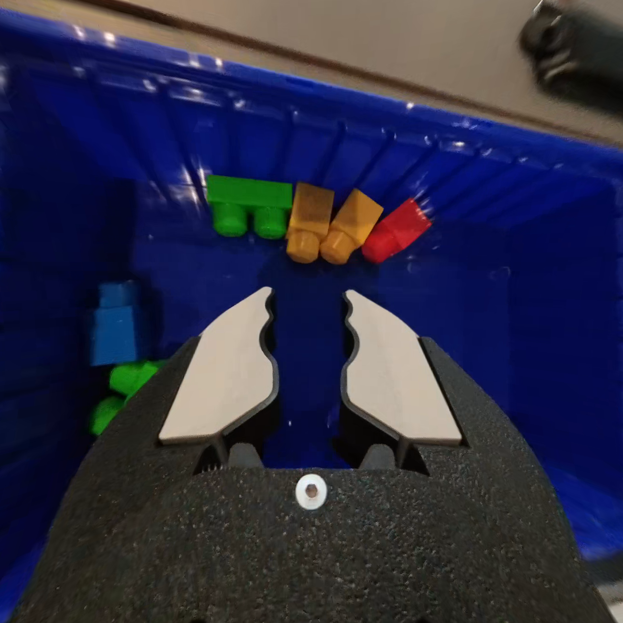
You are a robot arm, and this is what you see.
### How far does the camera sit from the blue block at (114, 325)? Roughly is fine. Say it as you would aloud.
eighteen centimetres

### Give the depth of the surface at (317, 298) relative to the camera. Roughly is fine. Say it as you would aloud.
twenty-four centimetres

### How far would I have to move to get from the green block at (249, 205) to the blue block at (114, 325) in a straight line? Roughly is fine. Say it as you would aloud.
thirteen centimetres

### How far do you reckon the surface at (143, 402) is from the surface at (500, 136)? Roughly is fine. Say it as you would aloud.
twenty-four centimetres

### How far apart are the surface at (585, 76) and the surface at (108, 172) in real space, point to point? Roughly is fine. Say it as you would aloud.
fifty-one centimetres

